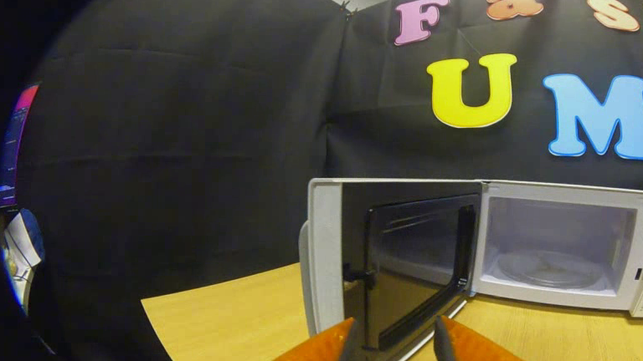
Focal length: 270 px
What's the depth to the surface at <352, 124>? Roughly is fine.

Approximately 104 centimeters

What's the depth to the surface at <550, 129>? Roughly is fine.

Approximately 54 centimeters

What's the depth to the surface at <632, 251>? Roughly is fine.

Approximately 18 centimeters

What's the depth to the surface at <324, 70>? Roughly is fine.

Approximately 109 centimeters

